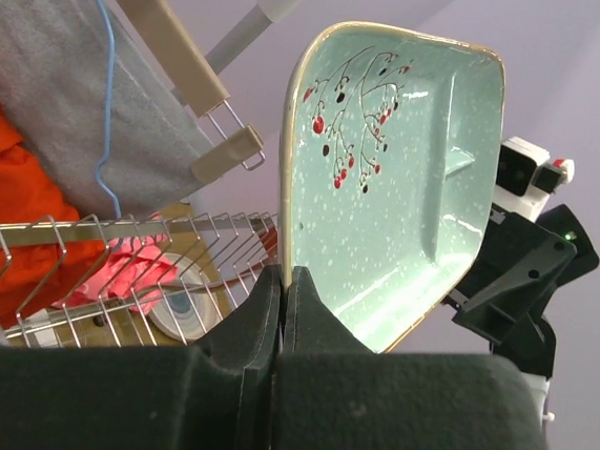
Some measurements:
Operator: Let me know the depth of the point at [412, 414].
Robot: Roughly 3 centimetres
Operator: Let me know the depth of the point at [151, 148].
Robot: Roughly 31 centimetres
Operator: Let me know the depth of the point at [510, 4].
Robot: Roughly 77 centimetres
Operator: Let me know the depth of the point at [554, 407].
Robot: Roughly 73 centimetres
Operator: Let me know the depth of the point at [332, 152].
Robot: Roughly 17 centimetres
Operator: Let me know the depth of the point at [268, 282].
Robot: Roughly 13 centimetres
